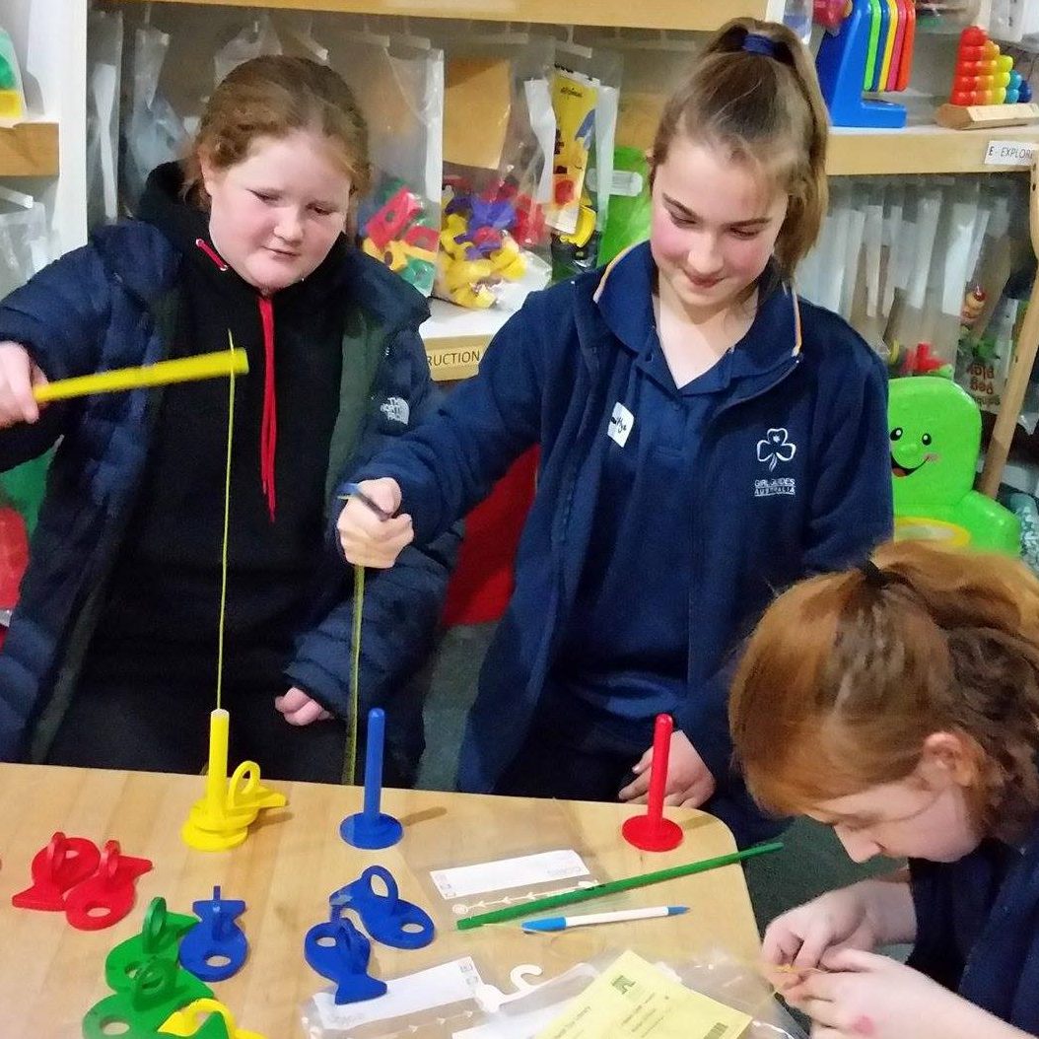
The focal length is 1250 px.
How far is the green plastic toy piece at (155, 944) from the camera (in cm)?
75.9
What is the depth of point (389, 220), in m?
1.67
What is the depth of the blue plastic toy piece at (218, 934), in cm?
77.3
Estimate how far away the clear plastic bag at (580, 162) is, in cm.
182.3
